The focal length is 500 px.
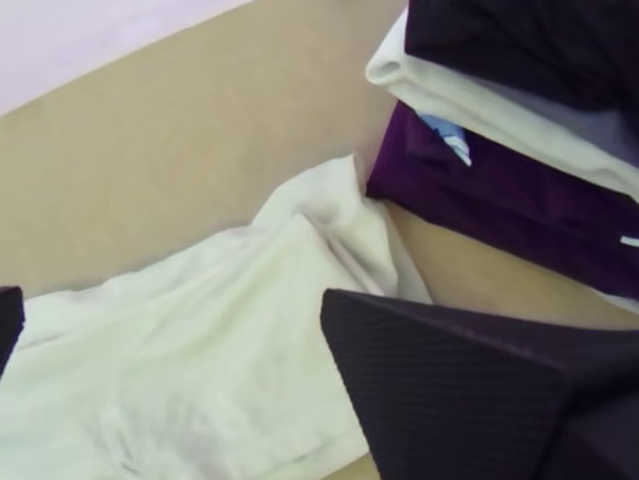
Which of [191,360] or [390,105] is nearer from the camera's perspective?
[191,360]

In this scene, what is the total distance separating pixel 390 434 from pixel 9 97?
1.931ft

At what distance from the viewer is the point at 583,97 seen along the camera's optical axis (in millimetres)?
209

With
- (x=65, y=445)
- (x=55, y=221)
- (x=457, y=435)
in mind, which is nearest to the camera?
(x=457, y=435)

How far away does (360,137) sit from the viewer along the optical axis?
0.357 m

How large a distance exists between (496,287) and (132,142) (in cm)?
29.1

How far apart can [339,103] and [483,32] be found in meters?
0.171

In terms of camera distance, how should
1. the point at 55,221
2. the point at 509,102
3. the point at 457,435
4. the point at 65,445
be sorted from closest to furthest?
the point at 457,435
the point at 509,102
the point at 65,445
the point at 55,221

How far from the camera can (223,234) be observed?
0.336m

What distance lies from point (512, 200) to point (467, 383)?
25.2 cm

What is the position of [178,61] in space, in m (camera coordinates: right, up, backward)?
(-0.113, 0.148, -0.383)

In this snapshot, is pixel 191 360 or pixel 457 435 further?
pixel 191 360

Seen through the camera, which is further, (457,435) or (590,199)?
(590,199)

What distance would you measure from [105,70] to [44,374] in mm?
263

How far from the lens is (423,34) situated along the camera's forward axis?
0.214m

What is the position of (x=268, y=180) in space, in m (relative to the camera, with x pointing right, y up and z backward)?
(-0.036, 0.042, -0.352)

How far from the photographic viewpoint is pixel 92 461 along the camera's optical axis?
29.7 cm

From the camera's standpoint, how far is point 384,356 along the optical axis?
0.091 m

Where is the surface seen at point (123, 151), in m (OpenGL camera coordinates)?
(-0.151, 0.068, -0.362)

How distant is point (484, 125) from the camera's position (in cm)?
26.0

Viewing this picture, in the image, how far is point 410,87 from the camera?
0.860 feet

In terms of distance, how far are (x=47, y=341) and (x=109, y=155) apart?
0.154 m

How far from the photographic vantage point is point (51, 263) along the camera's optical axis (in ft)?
1.116
